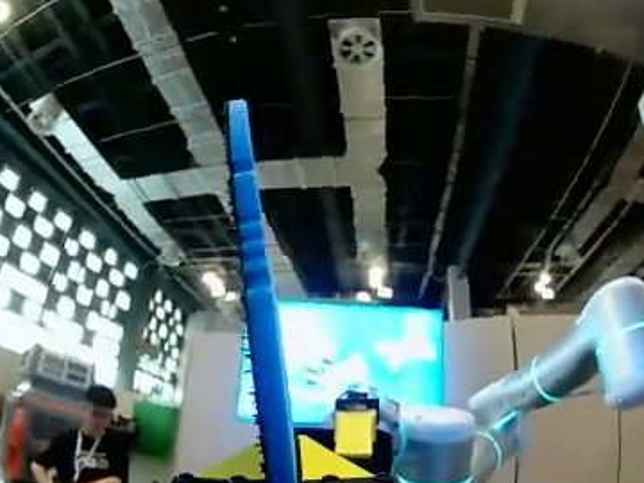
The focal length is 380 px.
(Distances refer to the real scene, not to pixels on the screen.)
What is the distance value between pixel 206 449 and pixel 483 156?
6280 millimetres

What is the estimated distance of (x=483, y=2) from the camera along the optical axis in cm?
405.1

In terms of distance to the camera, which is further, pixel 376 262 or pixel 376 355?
pixel 376 262

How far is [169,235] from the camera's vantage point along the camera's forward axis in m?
8.450

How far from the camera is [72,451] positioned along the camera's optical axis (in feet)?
5.814

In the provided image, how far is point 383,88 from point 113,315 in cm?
738.4

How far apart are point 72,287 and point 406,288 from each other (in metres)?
7.898

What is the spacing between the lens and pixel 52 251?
651.9cm

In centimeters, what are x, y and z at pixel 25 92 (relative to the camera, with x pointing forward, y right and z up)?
(509.8, -538.7, 308.3)

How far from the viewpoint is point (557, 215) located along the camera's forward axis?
6523mm

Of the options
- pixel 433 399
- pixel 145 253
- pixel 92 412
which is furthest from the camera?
pixel 145 253

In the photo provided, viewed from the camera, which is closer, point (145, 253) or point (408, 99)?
point (408, 99)

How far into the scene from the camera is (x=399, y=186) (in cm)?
732.1

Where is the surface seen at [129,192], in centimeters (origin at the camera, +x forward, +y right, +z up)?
(730.3, -404.9, 115.5)

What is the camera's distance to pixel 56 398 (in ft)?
7.546

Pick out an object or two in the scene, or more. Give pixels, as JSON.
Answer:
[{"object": "insole", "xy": [260, 321]}]

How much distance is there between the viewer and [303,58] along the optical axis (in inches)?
211.88

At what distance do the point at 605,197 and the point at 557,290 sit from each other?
3336 millimetres
